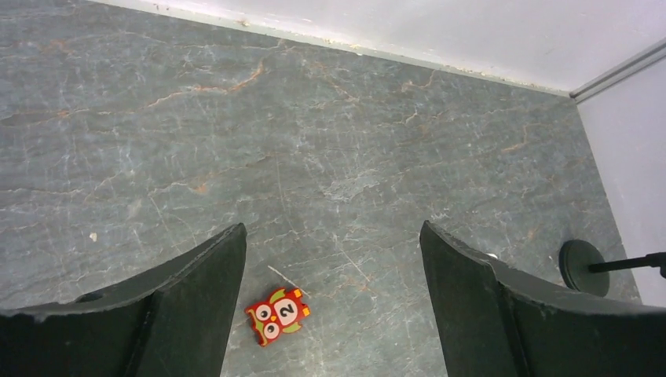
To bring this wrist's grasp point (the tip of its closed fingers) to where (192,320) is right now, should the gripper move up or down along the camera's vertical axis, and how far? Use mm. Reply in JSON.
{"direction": "down", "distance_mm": 17}

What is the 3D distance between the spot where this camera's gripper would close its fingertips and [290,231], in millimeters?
322

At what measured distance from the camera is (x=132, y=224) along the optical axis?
1.298 ft

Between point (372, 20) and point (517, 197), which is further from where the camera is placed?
point (517, 197)

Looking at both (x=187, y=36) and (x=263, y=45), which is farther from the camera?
(x=263, y=45)

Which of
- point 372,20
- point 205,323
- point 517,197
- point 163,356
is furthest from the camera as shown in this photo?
point 517,197

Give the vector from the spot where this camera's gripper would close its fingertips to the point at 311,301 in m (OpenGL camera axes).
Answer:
(-0.033, -0.128, -0.294)

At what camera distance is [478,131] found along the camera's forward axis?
2.170ft

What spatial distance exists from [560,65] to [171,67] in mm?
784

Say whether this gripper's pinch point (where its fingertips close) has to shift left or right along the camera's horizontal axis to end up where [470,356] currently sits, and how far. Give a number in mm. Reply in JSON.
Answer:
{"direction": "right", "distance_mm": 40}

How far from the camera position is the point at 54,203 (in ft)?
1.229

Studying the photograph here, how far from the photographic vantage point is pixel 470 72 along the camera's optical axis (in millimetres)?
710

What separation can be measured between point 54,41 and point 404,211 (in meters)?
0.532

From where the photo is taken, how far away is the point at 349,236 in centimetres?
49.2

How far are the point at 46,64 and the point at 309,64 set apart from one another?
1.151ft

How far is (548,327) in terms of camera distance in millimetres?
61

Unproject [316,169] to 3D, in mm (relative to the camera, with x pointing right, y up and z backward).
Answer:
(-32, 29, -506)

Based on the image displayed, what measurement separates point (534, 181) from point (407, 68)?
13.45 inches

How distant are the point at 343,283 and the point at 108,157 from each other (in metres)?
0.338

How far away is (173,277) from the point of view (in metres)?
0.090

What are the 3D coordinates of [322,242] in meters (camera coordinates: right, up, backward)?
(-0.022, -0.075, -0.474)

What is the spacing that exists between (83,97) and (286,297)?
356mm

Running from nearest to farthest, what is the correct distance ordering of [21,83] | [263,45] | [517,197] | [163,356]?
[163,356] < [21,83] < [263,45] < [517,197]

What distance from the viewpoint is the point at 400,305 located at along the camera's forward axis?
487mm

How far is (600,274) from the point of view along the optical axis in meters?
0.639

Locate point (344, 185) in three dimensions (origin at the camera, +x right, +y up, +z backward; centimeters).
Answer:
(0.9, 0.4, -51.4)

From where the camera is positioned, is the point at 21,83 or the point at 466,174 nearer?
the point at 21,83
